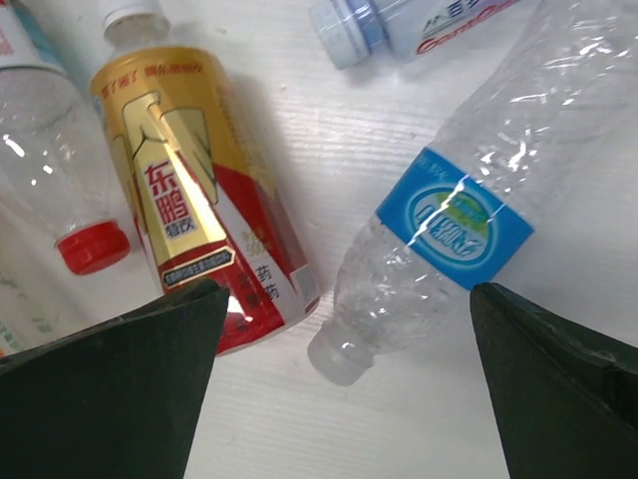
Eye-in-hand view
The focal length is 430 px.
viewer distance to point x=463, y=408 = 24 cm.
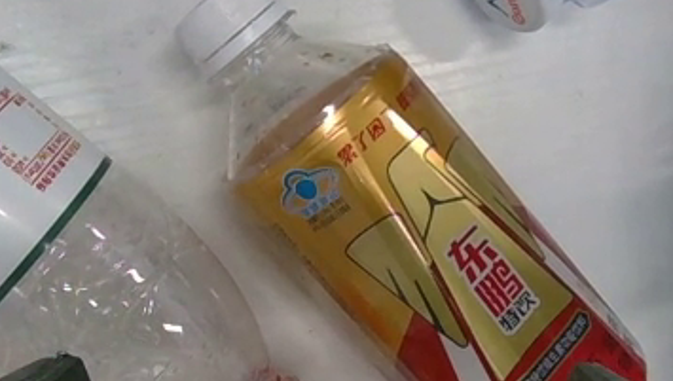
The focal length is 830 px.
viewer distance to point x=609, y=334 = 25 cm.
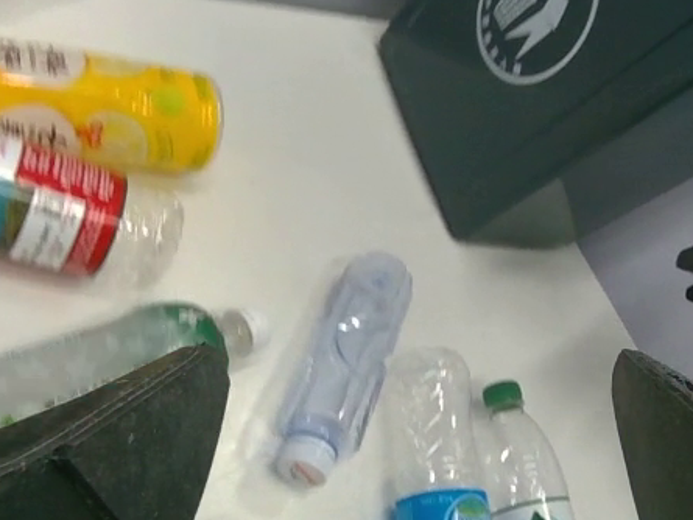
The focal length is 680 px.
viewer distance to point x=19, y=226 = 37 cm.
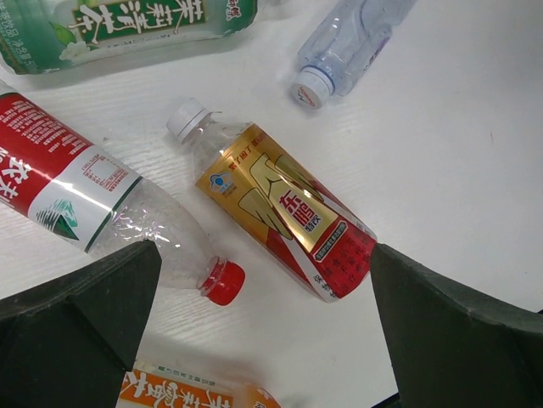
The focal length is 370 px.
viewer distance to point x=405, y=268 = 11 cm.
